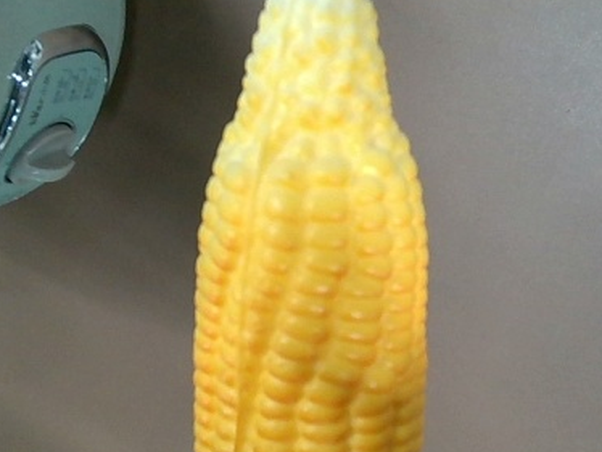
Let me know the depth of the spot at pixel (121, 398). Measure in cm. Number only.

47.4

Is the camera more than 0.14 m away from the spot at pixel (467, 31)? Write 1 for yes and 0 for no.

1

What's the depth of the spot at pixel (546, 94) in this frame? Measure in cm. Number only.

33.6

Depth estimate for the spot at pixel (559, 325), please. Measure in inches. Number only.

15.0

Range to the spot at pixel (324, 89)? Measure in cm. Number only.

10.1

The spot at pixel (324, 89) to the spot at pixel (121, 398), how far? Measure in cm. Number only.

42.5

